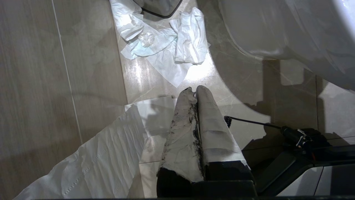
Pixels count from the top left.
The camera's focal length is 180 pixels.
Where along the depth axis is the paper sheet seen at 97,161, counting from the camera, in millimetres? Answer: 201 millimetres.
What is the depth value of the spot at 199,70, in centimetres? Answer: 60.7 centimetres.
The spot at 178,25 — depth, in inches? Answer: 22.5 inches.
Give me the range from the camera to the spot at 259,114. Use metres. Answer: 0.623 metres.
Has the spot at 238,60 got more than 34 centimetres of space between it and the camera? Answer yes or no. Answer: Yes.
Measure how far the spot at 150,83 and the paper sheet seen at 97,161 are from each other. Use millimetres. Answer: 439 millimetres.
